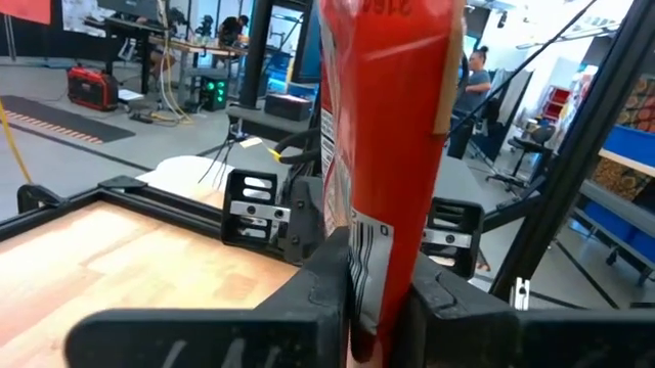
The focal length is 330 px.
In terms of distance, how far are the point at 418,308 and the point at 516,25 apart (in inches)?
218.10

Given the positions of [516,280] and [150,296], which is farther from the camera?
[516,280]

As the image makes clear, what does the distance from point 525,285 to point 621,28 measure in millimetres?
361

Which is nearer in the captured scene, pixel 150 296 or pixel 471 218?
pixel 471 218

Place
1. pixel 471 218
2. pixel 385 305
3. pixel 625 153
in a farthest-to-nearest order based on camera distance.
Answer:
pixel 625 153, pixel 471 218, pixel 385 305

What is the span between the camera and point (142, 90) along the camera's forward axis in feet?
14.658

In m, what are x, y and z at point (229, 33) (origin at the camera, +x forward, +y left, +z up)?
(4.993, 1.521, 2.336)

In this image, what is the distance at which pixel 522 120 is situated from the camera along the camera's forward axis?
4.907m

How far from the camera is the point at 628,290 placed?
8.510ft

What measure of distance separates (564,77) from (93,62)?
651.0 centimetres

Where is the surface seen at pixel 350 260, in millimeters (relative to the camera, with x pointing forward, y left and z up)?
(77, -5, -17)

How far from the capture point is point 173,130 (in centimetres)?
379.3

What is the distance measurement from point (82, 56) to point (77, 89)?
1.016m

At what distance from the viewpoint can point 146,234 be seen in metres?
0.559

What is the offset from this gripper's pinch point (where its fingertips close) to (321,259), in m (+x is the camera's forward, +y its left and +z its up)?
(-0.030, 0.012, 0.002)

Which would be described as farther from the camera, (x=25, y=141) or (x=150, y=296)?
(x=25, y=141)

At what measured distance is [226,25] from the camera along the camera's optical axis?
4931 mm

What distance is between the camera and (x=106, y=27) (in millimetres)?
4029

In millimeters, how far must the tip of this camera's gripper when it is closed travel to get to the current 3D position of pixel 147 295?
437

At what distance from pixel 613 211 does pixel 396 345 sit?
3.096 m

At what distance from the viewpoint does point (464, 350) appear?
0.047m

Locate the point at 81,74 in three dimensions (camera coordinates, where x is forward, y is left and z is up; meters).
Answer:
(3.689, 2.799, 1.275)

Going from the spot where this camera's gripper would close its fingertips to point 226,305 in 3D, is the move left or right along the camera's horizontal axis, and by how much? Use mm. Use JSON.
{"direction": "left", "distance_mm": 154}

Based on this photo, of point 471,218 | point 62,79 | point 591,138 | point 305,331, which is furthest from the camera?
point 62,79

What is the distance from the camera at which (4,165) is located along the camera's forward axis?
226.5 cm

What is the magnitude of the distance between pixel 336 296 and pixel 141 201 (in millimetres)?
663

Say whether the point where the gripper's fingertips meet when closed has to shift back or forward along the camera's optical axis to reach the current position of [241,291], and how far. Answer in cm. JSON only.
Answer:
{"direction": "forward", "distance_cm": 38.0}
